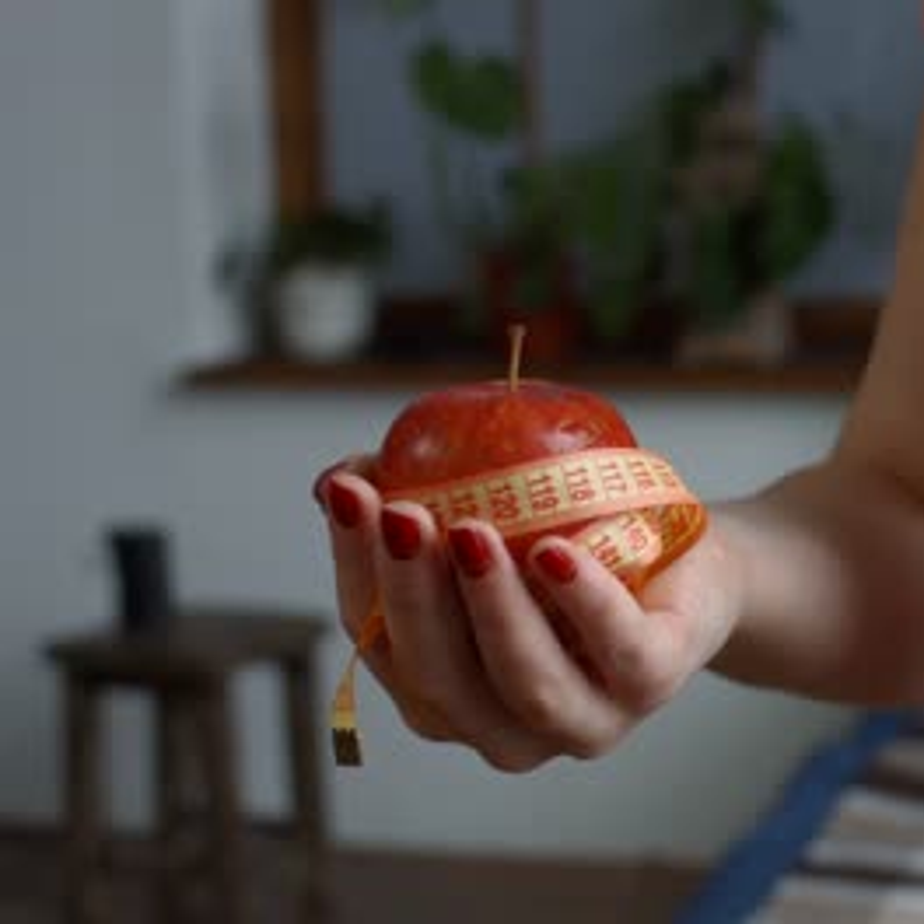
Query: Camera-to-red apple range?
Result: The camera is 0.87 meters from the red apple.
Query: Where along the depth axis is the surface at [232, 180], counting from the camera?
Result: It's roughly 3.19 meters from the lens.
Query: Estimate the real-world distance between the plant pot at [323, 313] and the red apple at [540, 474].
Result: About 2.32 meters apart.
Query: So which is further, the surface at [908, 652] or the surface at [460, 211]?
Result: The surface at [460, 211] is farther.
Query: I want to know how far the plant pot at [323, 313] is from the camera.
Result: It's roughly 3.14 meters from the lens.
